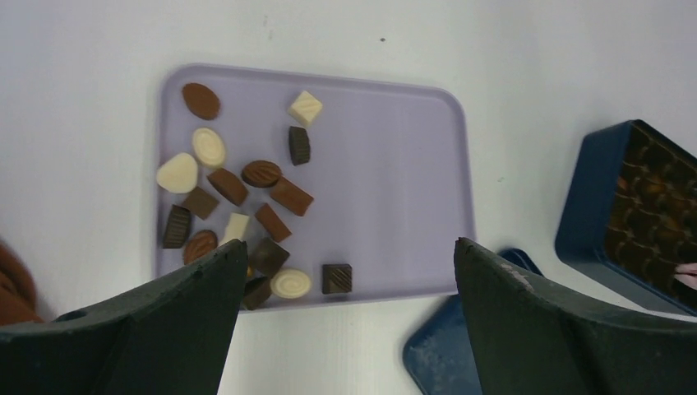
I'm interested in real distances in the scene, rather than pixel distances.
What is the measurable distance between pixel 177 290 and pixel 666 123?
672 mm

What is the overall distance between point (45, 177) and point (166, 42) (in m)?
0.152

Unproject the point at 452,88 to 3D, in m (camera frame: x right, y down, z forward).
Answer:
(0.114, -0.128, 0.410)

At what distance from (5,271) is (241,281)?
0.239 meters

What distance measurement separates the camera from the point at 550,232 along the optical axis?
422mm

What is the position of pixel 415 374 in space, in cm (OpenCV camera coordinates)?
(6.0, 17.2, 34.6)

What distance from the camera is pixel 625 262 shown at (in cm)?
39.9

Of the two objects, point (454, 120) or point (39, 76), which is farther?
point (454, 120)

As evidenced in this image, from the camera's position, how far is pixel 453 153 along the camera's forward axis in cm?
39.6

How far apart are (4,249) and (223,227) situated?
0.154 metres

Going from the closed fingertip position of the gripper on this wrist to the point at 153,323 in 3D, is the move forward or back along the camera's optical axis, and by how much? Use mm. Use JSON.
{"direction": "back", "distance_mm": 71}

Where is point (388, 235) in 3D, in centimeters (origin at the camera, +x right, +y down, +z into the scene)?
(3.5, 3.7, 35.9)

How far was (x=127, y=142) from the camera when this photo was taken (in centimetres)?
30.1

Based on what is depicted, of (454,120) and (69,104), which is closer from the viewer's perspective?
(69,104)

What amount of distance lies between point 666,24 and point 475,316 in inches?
27.15

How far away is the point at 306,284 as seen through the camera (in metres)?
0.317

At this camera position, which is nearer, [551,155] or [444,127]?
[444,127]

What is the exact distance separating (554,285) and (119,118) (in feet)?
1.118

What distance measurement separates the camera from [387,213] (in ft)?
1.189

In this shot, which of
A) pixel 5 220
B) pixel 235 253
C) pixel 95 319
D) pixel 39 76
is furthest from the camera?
pixel 39 76

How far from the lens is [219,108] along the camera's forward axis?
32.0cm

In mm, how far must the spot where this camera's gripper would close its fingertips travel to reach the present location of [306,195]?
179

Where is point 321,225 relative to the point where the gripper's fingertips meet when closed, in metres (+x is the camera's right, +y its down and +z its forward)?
(-0.029, 0.006, 0.189)

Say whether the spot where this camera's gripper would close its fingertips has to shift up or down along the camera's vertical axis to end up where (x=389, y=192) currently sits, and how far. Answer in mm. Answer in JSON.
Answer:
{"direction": "up", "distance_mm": 26}

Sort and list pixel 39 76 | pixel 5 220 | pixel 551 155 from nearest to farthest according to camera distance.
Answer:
pixel 5 220, pixel 39 76, pixel 551 155

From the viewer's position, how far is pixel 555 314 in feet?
0.243

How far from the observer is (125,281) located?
0.285 meters
